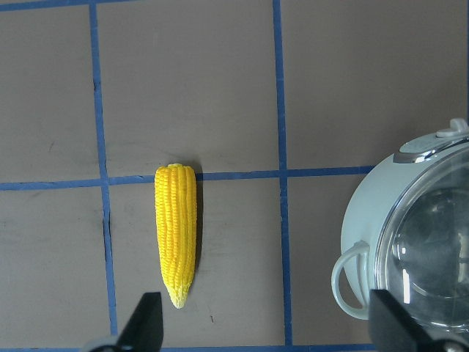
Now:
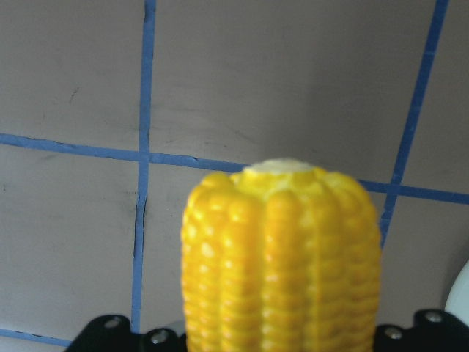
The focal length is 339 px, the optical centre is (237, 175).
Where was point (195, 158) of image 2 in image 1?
[140, 176]
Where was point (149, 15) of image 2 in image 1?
[96, 86]
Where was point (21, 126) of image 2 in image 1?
[16, 175]
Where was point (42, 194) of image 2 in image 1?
[32, 224]
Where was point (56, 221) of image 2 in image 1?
[45, 243]
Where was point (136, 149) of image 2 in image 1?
[98, 177]
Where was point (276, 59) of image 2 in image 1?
[183, 100]
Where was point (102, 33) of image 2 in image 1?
[67, 102]
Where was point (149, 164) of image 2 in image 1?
[109, 186]
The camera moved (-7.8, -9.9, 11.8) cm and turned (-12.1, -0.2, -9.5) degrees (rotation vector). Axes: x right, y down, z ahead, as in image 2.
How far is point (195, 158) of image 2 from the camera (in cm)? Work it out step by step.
Match in image 1: (140, 176)
Lens distortion: small
Corrected for the turn = (140, 176) rotated by (12.1, 0.2, 9.5) degrees = (146, 87)
Shift in y = 87 - 158 = -71 px
Pixels from centre = 87 - 175 = -88 px
Depth = (focal length * move down - pixels from centre * move ahead) / shift = (339 * (-9.9) - (-88) * 11.8) / (-71) = (-3356.1 - (-1038.4)) / (-71) = -2317.7 / (-71) = 32.6 cm
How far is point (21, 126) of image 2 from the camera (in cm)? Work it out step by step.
Match in image 1: (16, 175)
Lens distortion: small
Corrected for the turn = (16, 175) rotated by (12.1, 0.2, 9.5) degrees = (19, 65)
Shift in y = 65 - 126 = -61 px
Pixels from centre = 65 - 175 = -110 px
Depth = (focal length * move down - pixels from centre * move ahead) / shift = (339 * (-9.9) - (-110) * 11.8) / (-61) = (-3356.1 - (-1298)) / (-61) = -2058.1 / (-61) = 33.7 cm
